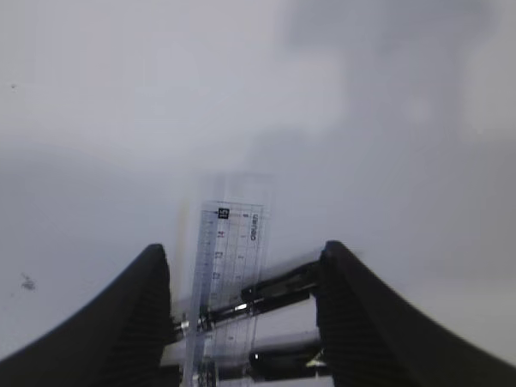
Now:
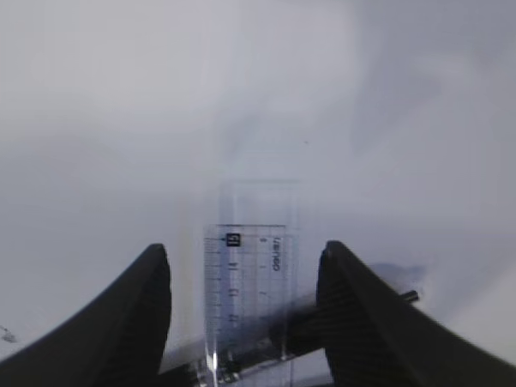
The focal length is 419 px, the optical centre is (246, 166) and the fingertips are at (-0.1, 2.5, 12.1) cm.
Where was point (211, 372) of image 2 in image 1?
[193, 322]
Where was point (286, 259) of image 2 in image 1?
[261, 232]
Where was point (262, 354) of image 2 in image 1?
[236, 311]
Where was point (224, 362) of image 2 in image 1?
[204, 313]
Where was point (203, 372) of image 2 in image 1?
[186, 322]
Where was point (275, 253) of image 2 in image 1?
[253, 226]
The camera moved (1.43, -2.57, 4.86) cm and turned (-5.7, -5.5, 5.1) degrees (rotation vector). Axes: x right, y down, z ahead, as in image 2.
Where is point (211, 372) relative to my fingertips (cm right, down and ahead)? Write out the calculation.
Same point in image 1: (193, 322)
Lens distortion: small
Without the rotation = (193, 322) rotated by (5.7, 5.5, -5.1) degrees = (246, 277)
Parallax in y = 277 − 372 = -95 px
Pixels from centre = 277 − 166 = 111 px
Depth = (focal length × move down − pixels from centre × move ahead) / parallax = (419 × (-2.57) − 111 × 4.86) / (-95) = (-1076.83 − 539.46) / (-95) = -1616.29 / (-95) = 17.0 cm
Right of the camera = (x − centre x) × depth / focal length = (211 − 246) × 17.0 / 419 = -1.4 cm
Down from the camera = (y − centre y) × depth / focal length = (372 − 166) × 17.0 / 419 = 8.4 cm
From the fingertips = (right, down, depth) − fingertips = (-1.4, 8.4, 17.0) − (-0.1, 2.5, 12.1) = (-1.3, 5.9, 4.9) cm
If I closed now, would that point be between the fingertips? no
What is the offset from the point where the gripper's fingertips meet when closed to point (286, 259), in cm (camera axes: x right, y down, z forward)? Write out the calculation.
Same point in image 1: (261, 232)
Lens distortion: small
Without the rotation = (261, 232) rotated by (5.7, 5.5, -5.1) degrees = (305, 187)
Parallax in y = 187 − 259 = -72 px
Pixels from centre = 187 − 166 = 21 px
Depth = (focal length × move down − pixels from centre × move ahead) / parallax = (419 × (-2.57) − 21 × 4.86) / (-72) = (-1076.83 − 102.06) / (-72) = -1178.89 / (-72) = 16.4 cm
Right of the camera = (x − centre x) × depth / focal length = (286 − 246) × 16.4 / 419 = 1.6 cm
Down from the camera = (y − centre y) × depth / focal length = (259 − 166) × 16.4 / 419 = 3.6 cm
From the fingertips = (right, down, depth) − fingertips = (1.6, 3.6, 16.4) − (-0.1, 2.5, 12.1) = (1.7, 1.1, 4.3) cm
If I closed now, would that point be between the fingertips? no
